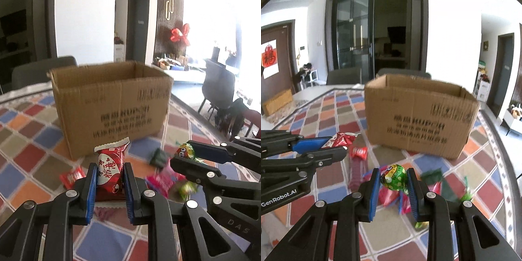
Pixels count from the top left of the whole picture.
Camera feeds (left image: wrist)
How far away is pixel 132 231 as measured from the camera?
0.581 feet

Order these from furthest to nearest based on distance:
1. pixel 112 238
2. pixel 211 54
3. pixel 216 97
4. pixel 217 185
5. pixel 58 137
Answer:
pixel 211 54
pixel 216 97
pixel 58 137
pixel 112 238
pixel 217 185

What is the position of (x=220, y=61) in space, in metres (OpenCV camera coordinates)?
(2.317, -1.694, 2.716)

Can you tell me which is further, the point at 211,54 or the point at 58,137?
the point at 211,54

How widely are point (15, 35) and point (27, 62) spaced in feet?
2.61

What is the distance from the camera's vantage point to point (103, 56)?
4.341 feet

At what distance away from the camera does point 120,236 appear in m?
0.17

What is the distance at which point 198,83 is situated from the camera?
112.87 inches

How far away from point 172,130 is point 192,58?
3.10m

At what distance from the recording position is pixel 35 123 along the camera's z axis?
1.107 feet

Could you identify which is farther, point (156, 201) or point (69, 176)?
point (69, 176)

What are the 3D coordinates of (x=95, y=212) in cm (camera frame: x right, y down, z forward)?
(-5.0, 12.7, 18.8)

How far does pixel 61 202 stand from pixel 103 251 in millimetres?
159

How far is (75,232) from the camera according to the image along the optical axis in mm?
160

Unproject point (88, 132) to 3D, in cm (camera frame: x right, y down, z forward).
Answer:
(-7.2, 0.4, 23.7)

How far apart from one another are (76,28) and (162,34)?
176.9 centimetres

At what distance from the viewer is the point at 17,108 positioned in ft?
1.28

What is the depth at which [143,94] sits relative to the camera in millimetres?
249

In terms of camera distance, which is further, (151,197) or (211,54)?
(211,54)

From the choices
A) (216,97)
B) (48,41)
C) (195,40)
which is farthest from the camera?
(195,40)

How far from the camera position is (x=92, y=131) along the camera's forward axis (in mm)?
241

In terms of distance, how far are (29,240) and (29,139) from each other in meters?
0.33

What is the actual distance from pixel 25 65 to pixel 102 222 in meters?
0.75
